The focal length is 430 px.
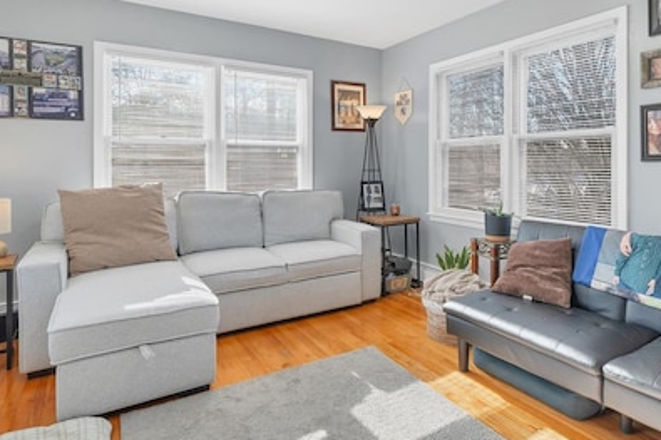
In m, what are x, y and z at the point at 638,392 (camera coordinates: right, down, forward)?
(1.26, 0.70, 1.73)

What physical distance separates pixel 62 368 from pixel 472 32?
3.65m

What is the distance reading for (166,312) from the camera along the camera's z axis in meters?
2.44

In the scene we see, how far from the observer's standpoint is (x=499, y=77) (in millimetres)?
3451

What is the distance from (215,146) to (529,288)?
2953 mm

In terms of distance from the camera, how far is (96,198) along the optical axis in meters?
3.30

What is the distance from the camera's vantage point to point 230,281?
3.28 m

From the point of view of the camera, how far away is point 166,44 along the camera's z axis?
3.81 m

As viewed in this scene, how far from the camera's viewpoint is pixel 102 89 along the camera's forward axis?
12.0ft

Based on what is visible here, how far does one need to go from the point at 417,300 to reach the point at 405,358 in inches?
46.9

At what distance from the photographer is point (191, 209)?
147 inches

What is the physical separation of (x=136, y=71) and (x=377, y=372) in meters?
3.10

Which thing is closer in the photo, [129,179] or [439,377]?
[439,377]

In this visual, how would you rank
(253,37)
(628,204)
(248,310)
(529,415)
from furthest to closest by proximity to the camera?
(253,37) → (248,310) → (628,204) → (529,415)

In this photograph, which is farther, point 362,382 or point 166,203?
point 166,203

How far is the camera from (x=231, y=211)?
3.86 meters

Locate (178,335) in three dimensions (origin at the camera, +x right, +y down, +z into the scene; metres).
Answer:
(-0.77, 0.58, 2.48)

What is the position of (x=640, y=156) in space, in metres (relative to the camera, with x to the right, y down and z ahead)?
(1.93, -0.39, 2.46)

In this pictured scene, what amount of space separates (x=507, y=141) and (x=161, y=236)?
2765 millimetres

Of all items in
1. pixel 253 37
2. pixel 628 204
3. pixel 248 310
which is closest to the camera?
pixel 628 204

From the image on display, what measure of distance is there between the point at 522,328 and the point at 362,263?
1768 mm

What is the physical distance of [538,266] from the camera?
2.51 meters

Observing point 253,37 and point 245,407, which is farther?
point 253,37
